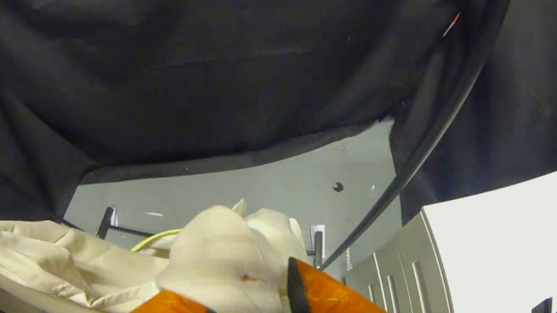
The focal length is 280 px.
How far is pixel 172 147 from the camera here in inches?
44.68

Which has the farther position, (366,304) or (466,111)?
(466,111)

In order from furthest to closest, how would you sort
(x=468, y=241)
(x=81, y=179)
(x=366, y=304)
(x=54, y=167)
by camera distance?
(x=81, y=179)
(x=54, y=167)
(x=468, y=241)
(x=366, y=304)

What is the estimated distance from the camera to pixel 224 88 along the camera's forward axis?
0.920m

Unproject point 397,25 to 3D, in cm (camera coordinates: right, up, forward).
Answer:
(43.4, 52.3, 79.5)

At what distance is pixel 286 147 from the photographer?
1.281 meters

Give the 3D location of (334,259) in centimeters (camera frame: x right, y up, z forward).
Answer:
(14.6, -29.9, 63.9)

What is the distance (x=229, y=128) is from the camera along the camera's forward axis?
112.1 cm

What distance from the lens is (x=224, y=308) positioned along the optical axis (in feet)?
0.306

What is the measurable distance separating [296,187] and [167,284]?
3.508 feet

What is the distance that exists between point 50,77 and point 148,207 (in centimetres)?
71.5

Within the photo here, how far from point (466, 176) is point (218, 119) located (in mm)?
1008

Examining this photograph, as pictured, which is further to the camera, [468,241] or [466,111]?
[466,111]

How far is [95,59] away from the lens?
2.234 feet

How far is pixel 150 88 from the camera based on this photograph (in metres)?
0.841

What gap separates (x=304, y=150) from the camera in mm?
1273

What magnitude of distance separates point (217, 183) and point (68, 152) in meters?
0.740
